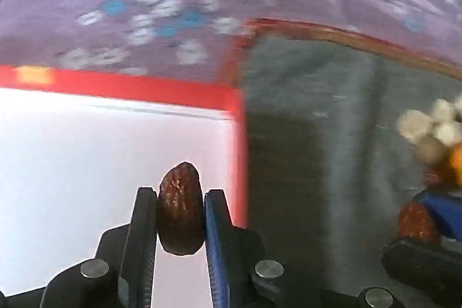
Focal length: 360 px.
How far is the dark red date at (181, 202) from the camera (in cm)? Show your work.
Actual size ≈ 3.0 cm
Endpoints: (181, 163), (181, 255)
Size in pixels = 255 - 163 = 92 px
Depth = focal length * actual size / size in pixels = 360 * 3.0 / 92 = 11.7 cm
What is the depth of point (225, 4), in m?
0.32
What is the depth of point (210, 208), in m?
0.10
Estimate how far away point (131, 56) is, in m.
0.27
